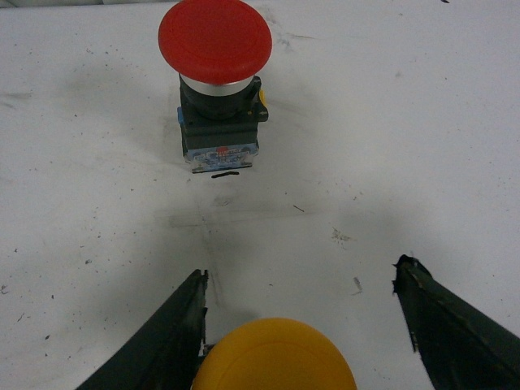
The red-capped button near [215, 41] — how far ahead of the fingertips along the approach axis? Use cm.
4.5 centimeters
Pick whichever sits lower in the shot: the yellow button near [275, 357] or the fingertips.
The yellow button near [275, 357]
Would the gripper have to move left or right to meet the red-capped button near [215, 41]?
Left
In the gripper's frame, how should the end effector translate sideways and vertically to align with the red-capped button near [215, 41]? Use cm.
Left: 2.3 centimeters, up: 6.1 centimeters
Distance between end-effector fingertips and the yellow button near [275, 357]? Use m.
0.032 meters
